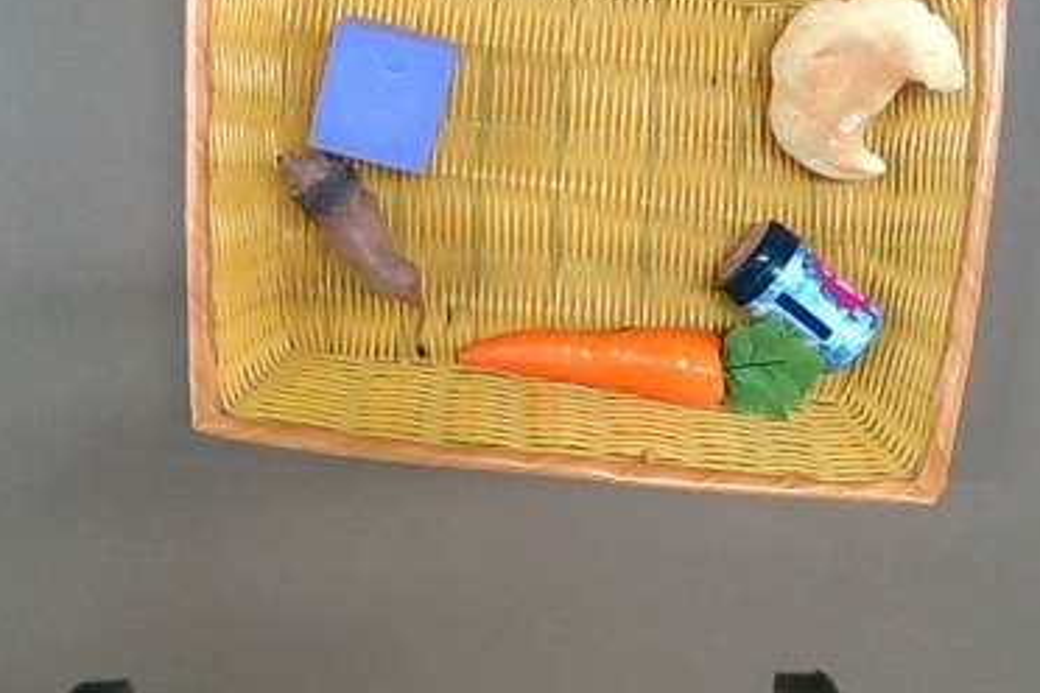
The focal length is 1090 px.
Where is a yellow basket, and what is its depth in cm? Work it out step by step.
Pixel: (205, 183)
Edges: (185, 148), (990, 224)
Size in the image = sqrt((990 - 185)^2 + (224 - 148)^2) = 809 px
Actual size ≈ 39.5 cm
Distance from the camera = focal length * actual size / size in the image = 1090 * 39.5 / 809 = 53.2 cm
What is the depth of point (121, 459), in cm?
62.5
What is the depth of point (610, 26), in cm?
57.3
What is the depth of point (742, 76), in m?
0.58
